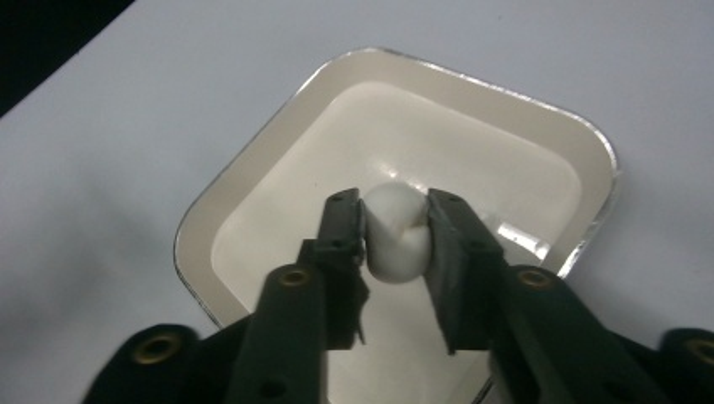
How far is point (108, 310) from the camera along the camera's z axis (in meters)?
0.19

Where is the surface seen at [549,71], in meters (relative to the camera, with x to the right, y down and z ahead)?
(0.093, -0.062, 0.174)

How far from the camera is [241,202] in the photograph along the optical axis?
195 mm

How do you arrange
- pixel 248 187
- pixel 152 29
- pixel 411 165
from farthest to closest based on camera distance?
pixel 152 29 > pixel 248 187 > pixel 411 165

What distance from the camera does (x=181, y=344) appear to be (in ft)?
0.19

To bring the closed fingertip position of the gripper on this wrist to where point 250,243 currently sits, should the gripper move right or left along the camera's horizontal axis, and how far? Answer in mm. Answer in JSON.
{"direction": "left", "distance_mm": 62}

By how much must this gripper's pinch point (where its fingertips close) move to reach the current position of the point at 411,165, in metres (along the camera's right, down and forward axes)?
(0.017, -0.023, 0.060)

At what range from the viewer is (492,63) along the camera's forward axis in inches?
7.39

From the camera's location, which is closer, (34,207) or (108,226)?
(108,226)

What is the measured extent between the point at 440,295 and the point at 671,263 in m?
0.10

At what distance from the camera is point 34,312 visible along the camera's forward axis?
21.0 centimetres

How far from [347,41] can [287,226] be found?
0.13 m

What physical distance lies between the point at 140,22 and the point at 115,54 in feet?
0.13

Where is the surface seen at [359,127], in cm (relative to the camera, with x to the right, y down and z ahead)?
(0.2, -3.9, 19.4)

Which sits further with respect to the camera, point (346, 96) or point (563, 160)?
point (346, 96)

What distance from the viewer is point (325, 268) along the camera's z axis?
76mm

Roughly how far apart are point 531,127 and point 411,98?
6.2cm

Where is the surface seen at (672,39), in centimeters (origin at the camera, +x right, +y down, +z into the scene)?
(14.0, -7.2, 16.1)

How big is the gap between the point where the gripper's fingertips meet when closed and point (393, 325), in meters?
0.05

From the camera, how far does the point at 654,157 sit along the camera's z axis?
5.55 inches

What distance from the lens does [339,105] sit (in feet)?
0.68

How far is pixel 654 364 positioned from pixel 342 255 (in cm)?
5.5

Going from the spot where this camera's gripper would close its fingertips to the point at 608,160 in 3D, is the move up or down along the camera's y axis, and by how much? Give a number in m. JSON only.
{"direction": "up", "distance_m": 0.021}

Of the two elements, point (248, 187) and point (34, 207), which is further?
point (34, 207)

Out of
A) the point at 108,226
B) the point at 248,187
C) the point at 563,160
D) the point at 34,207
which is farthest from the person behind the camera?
the point at 34,207

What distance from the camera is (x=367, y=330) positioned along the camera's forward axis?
5.68 inches

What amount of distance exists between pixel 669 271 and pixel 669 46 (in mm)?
105
